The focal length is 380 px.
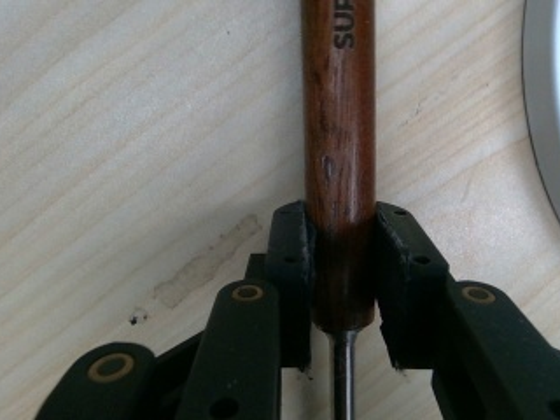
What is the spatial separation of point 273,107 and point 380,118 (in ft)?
0.097

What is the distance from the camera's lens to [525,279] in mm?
107

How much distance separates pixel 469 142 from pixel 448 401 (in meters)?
0.068

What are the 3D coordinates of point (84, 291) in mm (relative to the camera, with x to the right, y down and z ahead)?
(-57, 24, 114)

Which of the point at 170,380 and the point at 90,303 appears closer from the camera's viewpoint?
the point at 170,380

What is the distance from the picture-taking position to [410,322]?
7.2 centimetres

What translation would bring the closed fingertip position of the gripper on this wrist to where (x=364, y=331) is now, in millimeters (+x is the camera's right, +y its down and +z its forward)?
(7, 30, 1)

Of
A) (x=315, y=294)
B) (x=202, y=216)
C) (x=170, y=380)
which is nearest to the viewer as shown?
(x=170, y=380)

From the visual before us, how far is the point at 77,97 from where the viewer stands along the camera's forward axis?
0.106 m

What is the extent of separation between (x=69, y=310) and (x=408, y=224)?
10.0 cm

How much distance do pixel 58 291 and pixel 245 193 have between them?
2.46 inches

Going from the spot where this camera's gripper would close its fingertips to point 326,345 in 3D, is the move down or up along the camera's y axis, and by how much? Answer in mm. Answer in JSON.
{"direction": "down", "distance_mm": 34}

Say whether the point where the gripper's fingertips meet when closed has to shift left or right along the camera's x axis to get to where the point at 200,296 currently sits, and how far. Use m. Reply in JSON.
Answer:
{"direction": "left", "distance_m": 0.041}

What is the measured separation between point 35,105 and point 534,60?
135 mm

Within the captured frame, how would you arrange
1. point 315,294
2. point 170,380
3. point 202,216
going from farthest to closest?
point 202,216
point 315,294
point 170,380

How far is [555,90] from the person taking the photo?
0.298 feet

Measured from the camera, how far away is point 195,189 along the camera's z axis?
4.26 inches

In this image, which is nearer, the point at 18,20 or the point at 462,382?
the point at 462,382

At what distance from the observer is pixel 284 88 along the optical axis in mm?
103

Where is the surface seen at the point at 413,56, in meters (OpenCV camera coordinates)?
(0.036, -0.042, 0.100)

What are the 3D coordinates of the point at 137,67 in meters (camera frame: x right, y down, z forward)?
(-0.038, -0.039, 0.105)

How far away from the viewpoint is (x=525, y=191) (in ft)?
0.340

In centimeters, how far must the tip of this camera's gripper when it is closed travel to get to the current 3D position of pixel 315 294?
2.9

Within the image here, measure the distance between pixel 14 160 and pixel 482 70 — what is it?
0.132 meters

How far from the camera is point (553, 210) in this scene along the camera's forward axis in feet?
0.341

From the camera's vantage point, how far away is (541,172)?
0.102 m
